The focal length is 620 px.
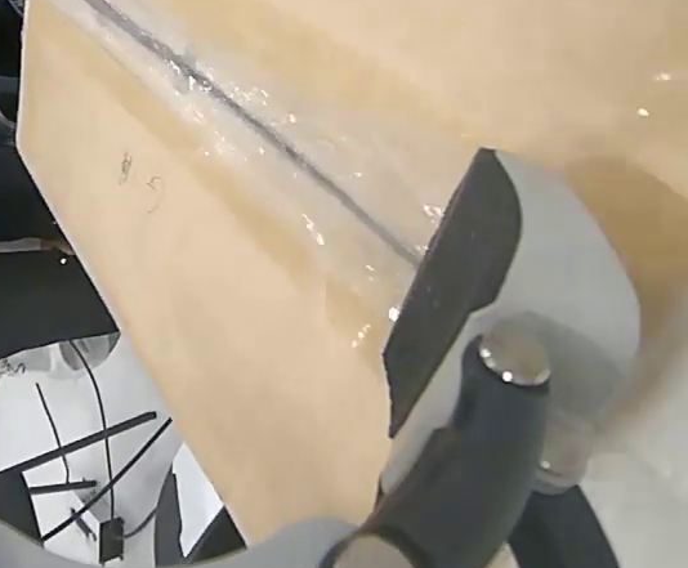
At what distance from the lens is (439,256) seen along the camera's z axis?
0.100 m

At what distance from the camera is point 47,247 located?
2.908 feet

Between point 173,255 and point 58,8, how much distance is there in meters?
0.138

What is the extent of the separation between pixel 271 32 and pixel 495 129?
7.6cm

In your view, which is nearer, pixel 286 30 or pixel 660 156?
pixel 660 156

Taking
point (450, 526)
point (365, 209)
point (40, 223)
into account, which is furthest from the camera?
point (40, 223)

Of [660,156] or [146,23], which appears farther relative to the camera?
[146,23]

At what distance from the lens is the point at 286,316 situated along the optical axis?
0.589ft

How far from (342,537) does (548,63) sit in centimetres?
9.7

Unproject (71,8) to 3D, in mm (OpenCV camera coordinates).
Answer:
(-120, -118, 247)

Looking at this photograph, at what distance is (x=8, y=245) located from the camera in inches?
33.51

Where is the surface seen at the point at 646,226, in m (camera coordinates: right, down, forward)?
(0.051, -0.010, 0.124)

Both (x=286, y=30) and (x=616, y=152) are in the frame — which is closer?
(x=616, y=152)

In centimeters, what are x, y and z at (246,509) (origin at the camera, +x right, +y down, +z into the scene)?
(-3.1, 6.9, 20.7)

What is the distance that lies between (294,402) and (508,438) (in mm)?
108

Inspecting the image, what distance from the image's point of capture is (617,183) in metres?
0.123

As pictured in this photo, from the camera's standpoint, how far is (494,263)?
0.091m

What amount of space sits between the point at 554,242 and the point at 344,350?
0.276 ft

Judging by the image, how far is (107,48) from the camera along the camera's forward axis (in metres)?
0.234

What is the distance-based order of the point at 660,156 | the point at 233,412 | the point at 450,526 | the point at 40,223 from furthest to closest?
the point at 40,223 → the point at 233,412 → the point at 660,156 → the point at 450,526

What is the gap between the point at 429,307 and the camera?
97mm

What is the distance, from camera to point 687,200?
0.395 ft

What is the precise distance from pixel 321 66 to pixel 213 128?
0.048m
